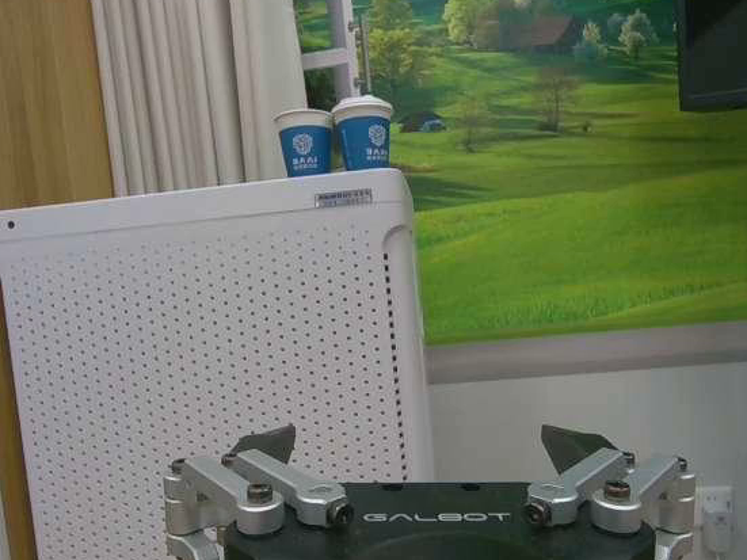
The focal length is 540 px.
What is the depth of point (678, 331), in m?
1.084
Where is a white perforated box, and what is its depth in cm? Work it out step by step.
Location: (183, 323)
Edge pixels: (22, 430), (424, 385)
Size in pixels = √((424 − 22)² + (430 − 385)²) = 405 px
True size ≈ 54.7 cm
Depth = focal length × true size ÷ size in pixels = 540 × 54.7 ÷ 405 = 72.9 cm
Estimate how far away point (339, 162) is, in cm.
82.4
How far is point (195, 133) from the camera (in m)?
1.013
